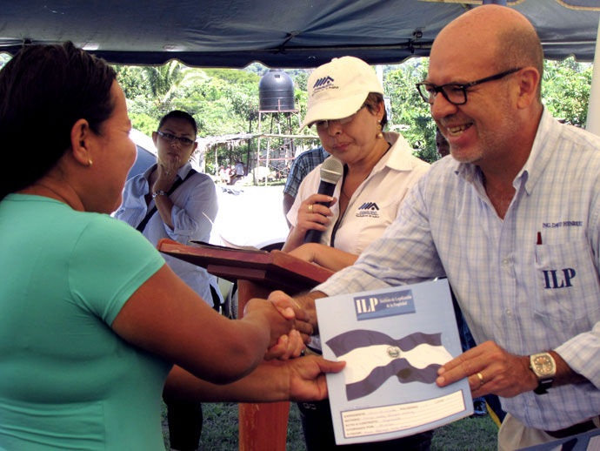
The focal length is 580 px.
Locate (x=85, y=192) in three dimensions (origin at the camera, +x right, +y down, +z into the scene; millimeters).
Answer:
(-587, -89, 1602)

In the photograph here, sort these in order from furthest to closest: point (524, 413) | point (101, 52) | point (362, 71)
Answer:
1. point (101, 52)
2. point (362, 71)
3. point (524, 413)

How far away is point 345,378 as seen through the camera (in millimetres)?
1923

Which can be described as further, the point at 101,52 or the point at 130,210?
the point at 101,52

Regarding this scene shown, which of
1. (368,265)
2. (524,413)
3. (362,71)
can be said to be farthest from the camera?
(362,71)

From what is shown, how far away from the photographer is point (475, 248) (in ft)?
7.36

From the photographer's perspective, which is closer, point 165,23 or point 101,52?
point 165,23

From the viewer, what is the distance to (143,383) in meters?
1.57

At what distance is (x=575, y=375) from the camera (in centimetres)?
191

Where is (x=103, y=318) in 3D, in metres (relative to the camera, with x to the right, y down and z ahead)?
(-0.48, 0.23, 1.43)

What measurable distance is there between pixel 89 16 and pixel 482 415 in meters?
5.27

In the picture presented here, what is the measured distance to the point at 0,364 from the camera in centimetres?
145

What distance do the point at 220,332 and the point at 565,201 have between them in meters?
1.28

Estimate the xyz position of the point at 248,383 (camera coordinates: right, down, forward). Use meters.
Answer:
(-0.18, 0.56, 2.07)

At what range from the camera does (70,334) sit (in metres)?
1.43

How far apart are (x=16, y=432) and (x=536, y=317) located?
1678 millimetres

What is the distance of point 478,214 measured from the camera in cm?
227

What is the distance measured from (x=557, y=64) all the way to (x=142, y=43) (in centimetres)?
3707

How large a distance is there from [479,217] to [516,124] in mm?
370

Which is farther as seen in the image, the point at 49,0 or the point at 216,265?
the point at 49,0

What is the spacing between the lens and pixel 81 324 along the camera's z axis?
4.68 feet

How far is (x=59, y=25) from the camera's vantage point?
581 cm

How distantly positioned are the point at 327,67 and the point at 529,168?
159 cm
